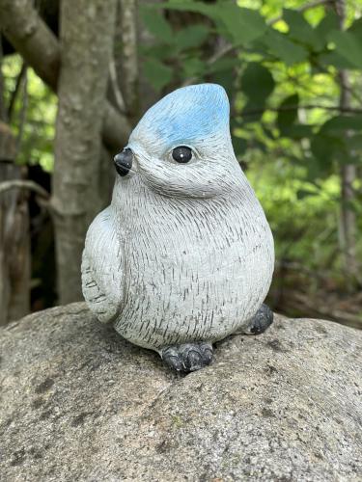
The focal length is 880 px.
the ceramic bird figurine distance from lens ... 671 millimeters.
the spot at [151, 254] depth (from camera) ... 675 millimeters.
camera range to the spot at [184, 212] ... 676 millimeters.
distance the spot at [256, 230] to the ceramic bird figurine at pixel [181, 236] ... 65 millimeters.
the spot at [256, 230] distance from lens ... 697 millimeters.
the spot at [129, 247] depth value ... 684 millimeters.
estimated 3D distance, the spot at [151, 254] to the spot at [184, 212] ... 41 millimeters.
